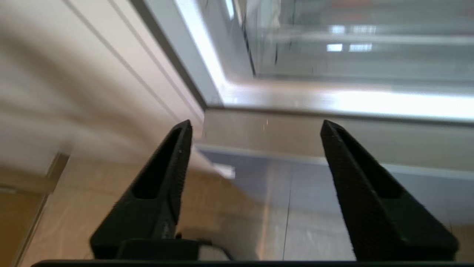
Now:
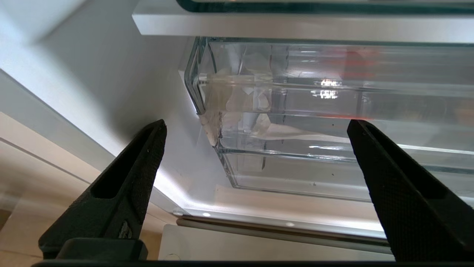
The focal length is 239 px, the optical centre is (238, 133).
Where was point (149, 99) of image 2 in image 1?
out of view
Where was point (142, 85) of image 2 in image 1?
out of view
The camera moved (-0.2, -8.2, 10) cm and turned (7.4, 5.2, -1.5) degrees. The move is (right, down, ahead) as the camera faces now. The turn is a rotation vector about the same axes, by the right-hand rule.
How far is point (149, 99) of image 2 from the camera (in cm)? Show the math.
In image 1: out of view, so can't triangulate
Estimated depth ~ 11.1 cm
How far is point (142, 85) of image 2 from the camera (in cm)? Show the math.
In image 1: out of view, so can't triangulate
Estimated depth ~ 10.7 cm
